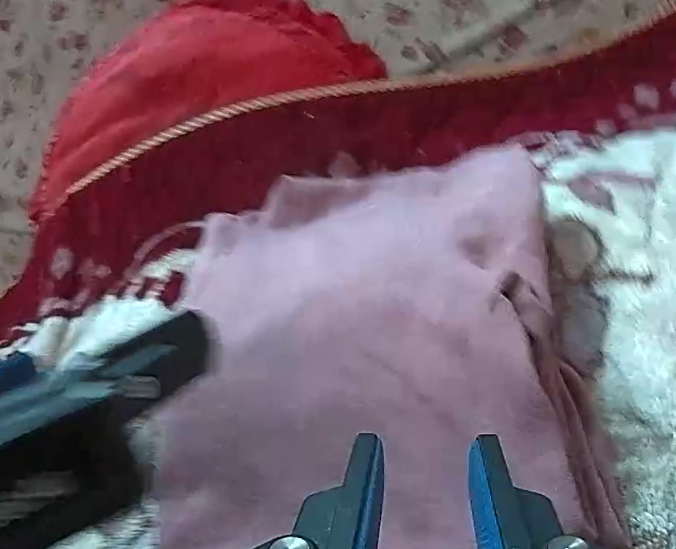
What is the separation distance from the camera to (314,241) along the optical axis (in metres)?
0.309

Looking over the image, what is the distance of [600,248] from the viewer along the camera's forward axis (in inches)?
9.89

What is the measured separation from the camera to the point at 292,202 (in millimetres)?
378

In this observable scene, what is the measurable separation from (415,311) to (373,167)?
8.18 inches

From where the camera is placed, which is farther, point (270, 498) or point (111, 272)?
point (111, 272)

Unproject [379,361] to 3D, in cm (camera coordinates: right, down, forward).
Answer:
(1.7, 3.6, 21.2)

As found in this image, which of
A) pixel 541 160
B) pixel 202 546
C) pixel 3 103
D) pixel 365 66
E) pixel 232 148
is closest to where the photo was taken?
pixel 202 546

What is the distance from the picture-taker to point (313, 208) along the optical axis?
0.372 metres

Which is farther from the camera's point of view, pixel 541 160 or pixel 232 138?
pixel 232 138

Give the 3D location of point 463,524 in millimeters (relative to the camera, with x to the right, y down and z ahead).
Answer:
(45, 93, 170)

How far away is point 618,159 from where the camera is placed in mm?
330

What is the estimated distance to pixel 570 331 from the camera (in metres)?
0.222

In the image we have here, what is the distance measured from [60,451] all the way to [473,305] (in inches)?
6.30

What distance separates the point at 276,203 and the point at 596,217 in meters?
0.223

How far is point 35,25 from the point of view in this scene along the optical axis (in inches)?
21.86

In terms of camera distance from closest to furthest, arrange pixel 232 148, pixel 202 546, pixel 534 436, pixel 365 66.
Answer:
pixel 534 436 → pixel 202 546 → pixel 232 148 → pixel 365 66

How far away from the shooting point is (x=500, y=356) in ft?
0.587

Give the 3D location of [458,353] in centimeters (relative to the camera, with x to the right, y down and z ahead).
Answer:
(4.7, 3.1, 19.4)

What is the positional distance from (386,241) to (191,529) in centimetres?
17.0

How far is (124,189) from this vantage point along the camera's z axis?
424 millimetres

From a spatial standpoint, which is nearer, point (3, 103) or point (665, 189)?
point (665, 189)

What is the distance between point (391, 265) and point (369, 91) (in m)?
0.238
